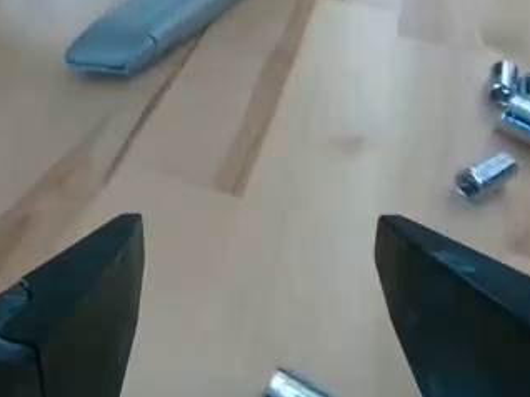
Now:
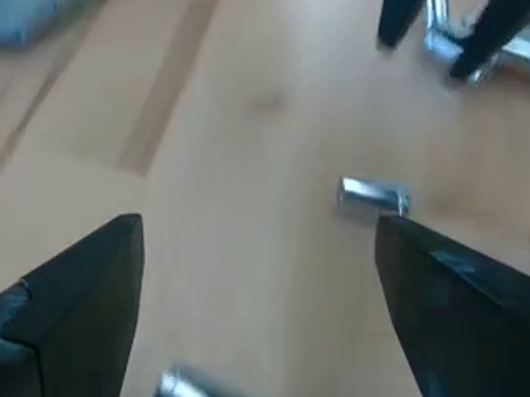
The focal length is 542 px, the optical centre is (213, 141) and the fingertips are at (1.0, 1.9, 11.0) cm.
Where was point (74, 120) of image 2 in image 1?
[172, 145]
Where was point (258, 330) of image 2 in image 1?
[353, 343]
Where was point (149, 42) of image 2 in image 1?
[236, 82]
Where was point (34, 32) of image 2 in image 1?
[135, 65]
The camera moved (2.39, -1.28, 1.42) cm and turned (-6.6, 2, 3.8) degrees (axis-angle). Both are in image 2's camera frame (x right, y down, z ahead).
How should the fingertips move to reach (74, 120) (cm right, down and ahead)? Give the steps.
Match in image 1: (172, 145)
Lens distortion: small
Without the rotation = (172, 145) rotated by (6.6, -2, -3.8) degrees = (151, 86)
Shift in x = 151 - 74 = 77 px
Pixels from centre = 151 - 213 = -62 px
Depth = (focal length * move right - pixels from centre * move ahead) / shift = (542 * 2.39 - (-62) * 1.42) / 77 = (1295.38 - (-88.04)) / 77 = 1383.42 / 77 = 18.0 cm
Right of the camera = (x - centre x) * depth / focal length = (74 - 213) * 18.0 / 542 = -4.6 cm
Down from the camera = (y - centre y) * depth / focal length = (120 - 141) * 18.0 / 542 = -0.7 cm
From the fingertips = (right, down, depth) - fingertips = (-4.6, -0.7, 18.0) - (1.0, 1.9, 11.0) = (-5.6, -2.6, 7.0) cm
Between the fingers? no
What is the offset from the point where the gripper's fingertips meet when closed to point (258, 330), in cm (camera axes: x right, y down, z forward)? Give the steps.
Match in image 1: (353, 343)
Lens distortion: small
Without the rotation = (353, 343) rotated by (6.6, -2, -3.8) degrees = (339, 265)
Shift in x = 339 - 258 = 81 px
Pixels from centre = 339 - 213 = 126 px
Depth = (focal length * move right - pixels from centre * move ahead) / shift = (542 * 2.39 - 126 * 1.42) / 81 = (1295.38 - 178.92) / 81 = 1116.46 / 81 = 13.8 cm
Right of the camera = (x - centre x) * depth / focal length = (258 - 213) * 13.8 / 542 = 1.1 cm
Down from the camera = (y - centre y) * depth / focal length = (330 - 141) * 13.8 / 542 = 4.8 cm
From the fingertips = (right, down, depth) - fingertips = (1.1, 4.8, 13.8) - (1.0, 1.9, 11.0) = (0.1, 2.9, 2.8) cm
Between the fingers? no
